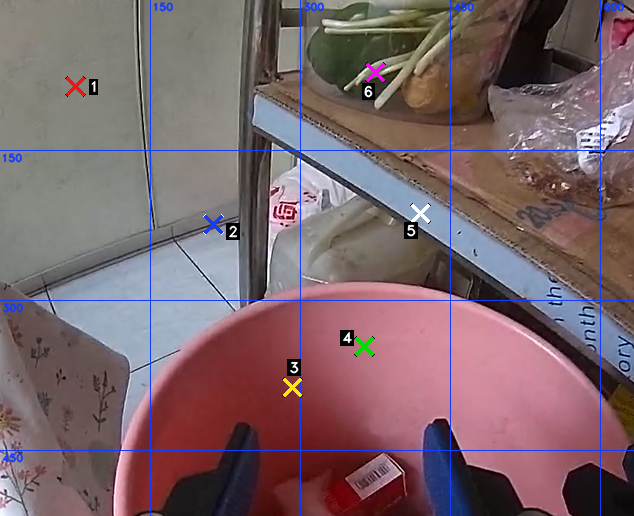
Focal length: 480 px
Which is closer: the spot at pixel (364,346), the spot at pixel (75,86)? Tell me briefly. The spot at pixel (364,346), it seems.
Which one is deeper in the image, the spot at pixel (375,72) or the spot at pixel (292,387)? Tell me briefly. The spot at pixel (375,72) is the more distant one.
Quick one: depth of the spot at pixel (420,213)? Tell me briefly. 13.5 inches from the camera.
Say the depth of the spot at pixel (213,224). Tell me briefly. It's roughly 45.3 inches from the lens.
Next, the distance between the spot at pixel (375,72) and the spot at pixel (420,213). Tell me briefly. Somewhere around 5.1 inches.
